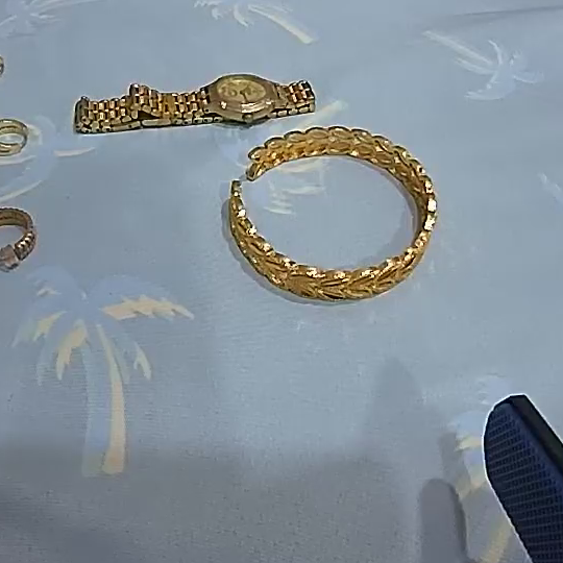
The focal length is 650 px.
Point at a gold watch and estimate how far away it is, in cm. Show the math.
Location: (230, 96)
Endpoints: (75, 109), (313, 94)
Size in the image = √((313 − 75)² + (109 − 94)²) = 238 px
Real size ≈ 7.8 cm
Depth = focal length × real size ÷ size in the image = 650 × 7.8 ÷ 238 = 21.3 cm
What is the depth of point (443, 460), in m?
0.129
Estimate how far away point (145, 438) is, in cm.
13.3
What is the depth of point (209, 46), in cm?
23.5
